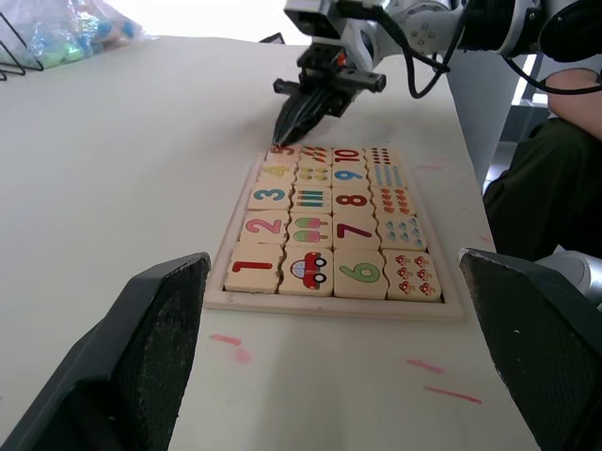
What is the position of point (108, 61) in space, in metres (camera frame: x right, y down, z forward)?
(-0.311, -0.262, 0.587)

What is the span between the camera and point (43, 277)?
7.63 inches

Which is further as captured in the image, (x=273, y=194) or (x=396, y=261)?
(x=273, y=194)

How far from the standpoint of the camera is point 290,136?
333 mm

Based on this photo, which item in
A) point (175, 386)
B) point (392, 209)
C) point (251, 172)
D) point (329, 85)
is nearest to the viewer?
point (175, 386)

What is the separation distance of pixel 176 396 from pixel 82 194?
23.3 centimetres

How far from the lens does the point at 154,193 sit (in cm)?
26.8

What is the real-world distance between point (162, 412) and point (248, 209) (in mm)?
188

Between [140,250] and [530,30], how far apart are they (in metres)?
0.387

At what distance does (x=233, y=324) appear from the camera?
0.573ft

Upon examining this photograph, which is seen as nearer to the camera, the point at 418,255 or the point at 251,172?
the point at 418,255

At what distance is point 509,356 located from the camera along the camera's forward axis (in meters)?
0.078

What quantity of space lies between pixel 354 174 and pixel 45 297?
21.6cm

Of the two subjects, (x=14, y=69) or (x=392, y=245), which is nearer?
(x=392, y=245)

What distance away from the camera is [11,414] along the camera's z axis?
0.136m

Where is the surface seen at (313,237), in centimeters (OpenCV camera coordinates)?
(0.7, 0.8, 22.5)

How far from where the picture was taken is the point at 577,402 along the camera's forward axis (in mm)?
61

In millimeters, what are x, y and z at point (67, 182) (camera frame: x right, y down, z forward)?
(-176, -31, 274)

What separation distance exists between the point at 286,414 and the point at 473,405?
0.075m

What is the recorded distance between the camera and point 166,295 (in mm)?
72

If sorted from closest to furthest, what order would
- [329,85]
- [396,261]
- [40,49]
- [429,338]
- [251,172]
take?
[429,338]
[396,261]
[251,172]
[329,85]
[40,49]

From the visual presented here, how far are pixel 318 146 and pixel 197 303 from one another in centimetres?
27.4

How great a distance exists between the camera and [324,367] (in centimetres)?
15.8
